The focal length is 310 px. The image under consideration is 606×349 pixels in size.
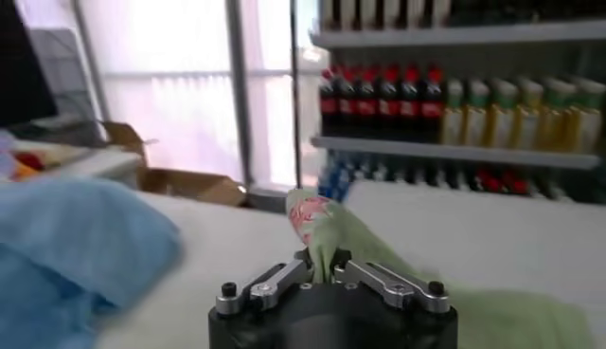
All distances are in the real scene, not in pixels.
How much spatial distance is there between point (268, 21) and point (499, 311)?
181.0 cm

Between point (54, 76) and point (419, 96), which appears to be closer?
point (419, 96)

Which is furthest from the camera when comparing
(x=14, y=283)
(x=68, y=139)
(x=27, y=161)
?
(x=68, y=139)

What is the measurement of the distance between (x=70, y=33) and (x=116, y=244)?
2547 millimetres

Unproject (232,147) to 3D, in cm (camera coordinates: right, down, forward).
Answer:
(-48.0, -21.7, 212.2)

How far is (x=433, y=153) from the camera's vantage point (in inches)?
41.22

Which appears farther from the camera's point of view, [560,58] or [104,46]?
[104,46]

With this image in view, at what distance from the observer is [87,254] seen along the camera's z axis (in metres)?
0.34

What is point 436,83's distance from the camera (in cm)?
100.6

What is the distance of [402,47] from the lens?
4.149 feet

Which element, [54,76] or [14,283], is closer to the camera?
[14,283]

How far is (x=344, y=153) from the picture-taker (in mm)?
1405

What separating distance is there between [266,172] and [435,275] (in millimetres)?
1809

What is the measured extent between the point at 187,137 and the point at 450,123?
177.3 centimetres

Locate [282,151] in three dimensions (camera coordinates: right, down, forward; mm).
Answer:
(-132, -181, 2015)

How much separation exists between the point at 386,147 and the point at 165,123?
1736mm

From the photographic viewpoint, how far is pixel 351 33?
1.04 m

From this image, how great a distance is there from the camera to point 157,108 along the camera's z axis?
7.235ft

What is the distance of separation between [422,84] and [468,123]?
192mm

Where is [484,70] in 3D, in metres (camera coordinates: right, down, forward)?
(0.706, -0.423, 1.207)

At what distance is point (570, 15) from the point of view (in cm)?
87.1

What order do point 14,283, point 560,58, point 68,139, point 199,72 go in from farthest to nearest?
point 68,139, point 199,72, point 560,58, point 14,283

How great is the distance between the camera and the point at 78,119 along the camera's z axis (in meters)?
2.31
